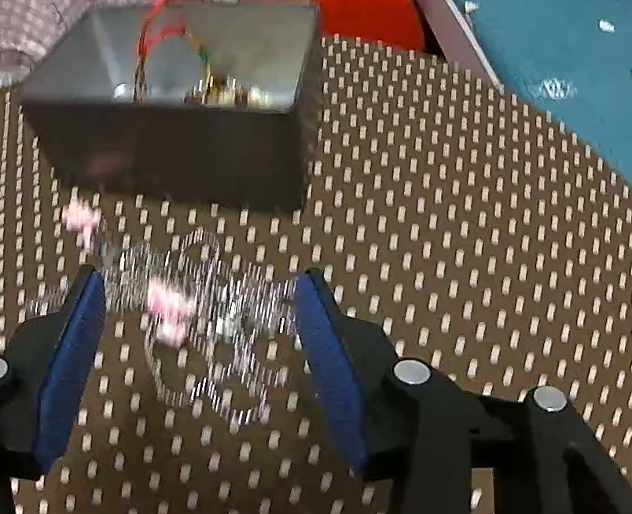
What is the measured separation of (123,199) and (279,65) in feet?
0.389

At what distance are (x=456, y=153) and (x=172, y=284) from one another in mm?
165

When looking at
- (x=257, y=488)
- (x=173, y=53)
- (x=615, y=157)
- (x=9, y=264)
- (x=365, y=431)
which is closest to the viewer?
(x=365, y=431)

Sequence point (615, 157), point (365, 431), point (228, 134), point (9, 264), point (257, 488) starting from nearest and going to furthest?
point (365, 431), point (257, 488), point (228, 134), point (9, 264), point (615, 157)

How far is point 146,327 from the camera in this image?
0.203 metres

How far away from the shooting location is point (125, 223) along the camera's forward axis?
235 mm

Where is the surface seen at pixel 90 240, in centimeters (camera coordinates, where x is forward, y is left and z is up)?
(22.3, 11.1, 0.6)

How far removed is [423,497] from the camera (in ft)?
0.194

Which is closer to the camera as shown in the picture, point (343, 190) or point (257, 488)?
point (257, 488)

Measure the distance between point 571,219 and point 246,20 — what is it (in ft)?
0.685

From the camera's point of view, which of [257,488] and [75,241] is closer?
[257,488]

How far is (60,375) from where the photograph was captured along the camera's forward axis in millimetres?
76

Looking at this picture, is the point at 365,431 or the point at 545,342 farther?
the point at 545,342

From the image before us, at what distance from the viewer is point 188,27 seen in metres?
0.253

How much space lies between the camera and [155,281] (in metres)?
0.213

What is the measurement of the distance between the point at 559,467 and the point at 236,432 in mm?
137

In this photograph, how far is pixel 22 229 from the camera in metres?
0.231

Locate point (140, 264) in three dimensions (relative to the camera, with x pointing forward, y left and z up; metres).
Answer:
(0.220, 0.082, -0.005)

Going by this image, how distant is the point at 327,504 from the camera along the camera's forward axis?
16.3 centimetres

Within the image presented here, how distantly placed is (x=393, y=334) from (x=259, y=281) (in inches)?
2.49

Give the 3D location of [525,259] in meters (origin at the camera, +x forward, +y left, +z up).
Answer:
(0.221, -0.102, -0.005)

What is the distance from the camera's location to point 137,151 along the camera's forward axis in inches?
8.37

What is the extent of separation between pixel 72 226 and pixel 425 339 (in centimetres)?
18.1
